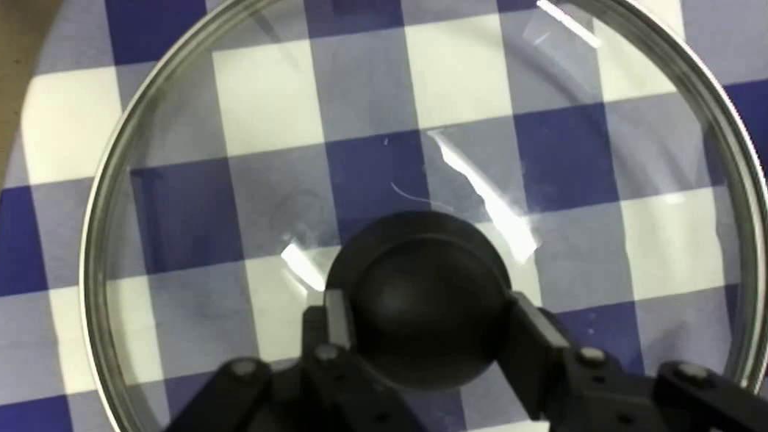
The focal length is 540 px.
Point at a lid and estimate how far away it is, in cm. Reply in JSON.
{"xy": [525, 116], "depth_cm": 24.0}
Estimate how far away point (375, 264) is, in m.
0.16
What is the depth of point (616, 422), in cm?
9.6
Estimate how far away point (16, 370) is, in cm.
23.4
